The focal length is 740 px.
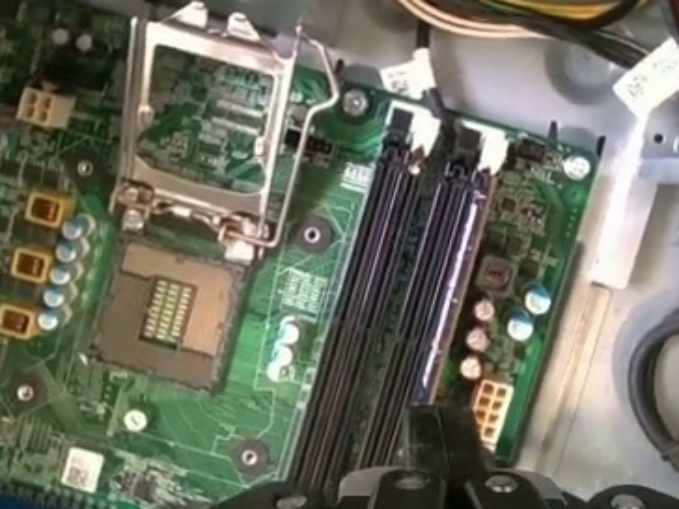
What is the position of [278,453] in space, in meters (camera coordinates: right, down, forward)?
(-0.019, 0.064, 0.243)

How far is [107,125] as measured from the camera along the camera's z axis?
0.766 ft

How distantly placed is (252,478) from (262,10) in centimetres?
14.7

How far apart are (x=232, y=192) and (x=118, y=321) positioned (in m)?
0.056

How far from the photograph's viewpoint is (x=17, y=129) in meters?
0.235

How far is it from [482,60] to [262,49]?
7.4 cm

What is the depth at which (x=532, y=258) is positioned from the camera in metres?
0.229

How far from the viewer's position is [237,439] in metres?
0.243

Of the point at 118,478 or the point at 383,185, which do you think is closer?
the point at 383,185

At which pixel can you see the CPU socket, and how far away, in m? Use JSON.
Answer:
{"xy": [168, 312], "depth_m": 0.239}

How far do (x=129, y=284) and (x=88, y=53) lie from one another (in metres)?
0.073

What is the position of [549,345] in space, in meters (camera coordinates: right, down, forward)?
(0.069, 0.030, 0.242)

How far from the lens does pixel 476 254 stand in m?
0.228

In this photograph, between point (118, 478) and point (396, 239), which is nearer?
point (396, 239)

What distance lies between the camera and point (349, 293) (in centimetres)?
22.9

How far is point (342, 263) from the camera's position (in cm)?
23.5

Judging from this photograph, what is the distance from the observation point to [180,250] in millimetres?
235
